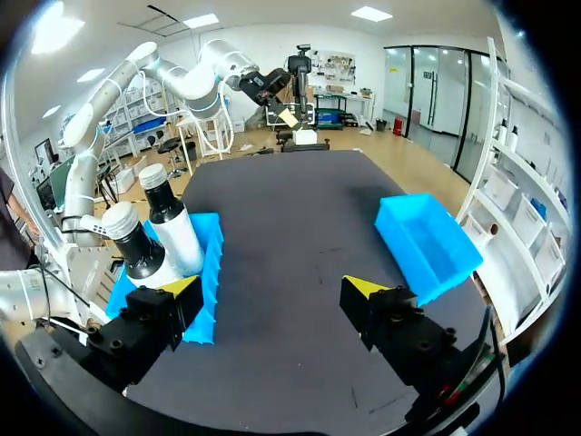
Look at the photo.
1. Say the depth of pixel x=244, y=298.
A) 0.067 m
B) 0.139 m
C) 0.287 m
C)
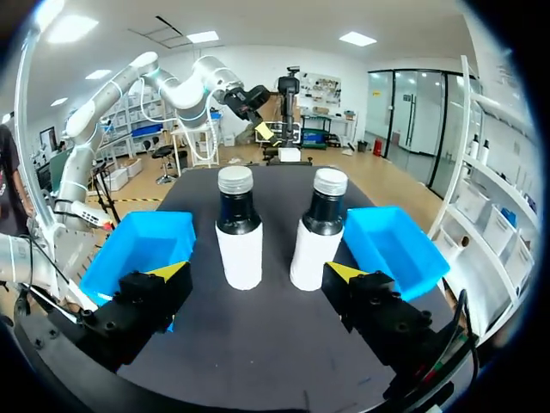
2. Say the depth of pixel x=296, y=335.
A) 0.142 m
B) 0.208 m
B)
